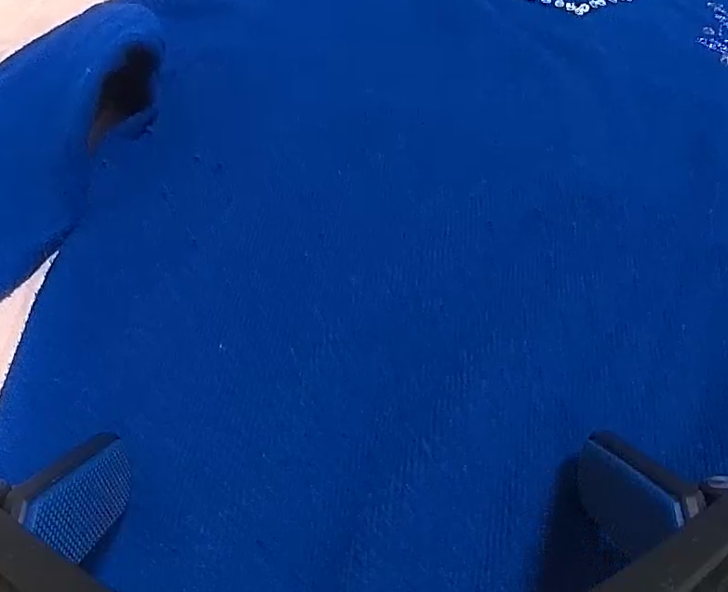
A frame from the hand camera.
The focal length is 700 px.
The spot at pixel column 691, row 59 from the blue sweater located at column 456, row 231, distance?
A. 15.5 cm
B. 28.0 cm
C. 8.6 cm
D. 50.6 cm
A.
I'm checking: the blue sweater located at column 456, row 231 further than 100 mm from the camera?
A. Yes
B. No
A.
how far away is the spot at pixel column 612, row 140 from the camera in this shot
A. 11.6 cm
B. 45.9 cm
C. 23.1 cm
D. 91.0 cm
C.
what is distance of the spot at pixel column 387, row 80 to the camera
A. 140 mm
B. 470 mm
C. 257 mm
C.
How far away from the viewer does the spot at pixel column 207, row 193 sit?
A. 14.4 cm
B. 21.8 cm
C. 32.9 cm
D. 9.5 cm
B.
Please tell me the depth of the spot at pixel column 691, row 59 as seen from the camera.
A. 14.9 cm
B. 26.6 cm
B.
